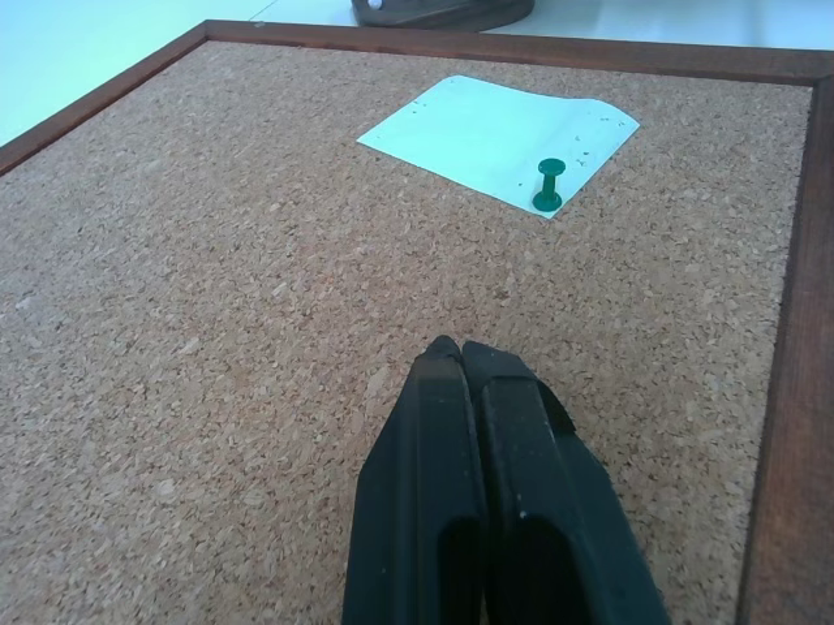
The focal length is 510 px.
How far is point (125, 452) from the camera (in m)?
0.105
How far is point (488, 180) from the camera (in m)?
0.144
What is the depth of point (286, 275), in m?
0.132
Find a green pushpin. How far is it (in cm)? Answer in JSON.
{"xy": [550, 185], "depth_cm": 13.0}
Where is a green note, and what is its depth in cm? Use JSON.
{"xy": [495, 124], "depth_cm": 16.2}
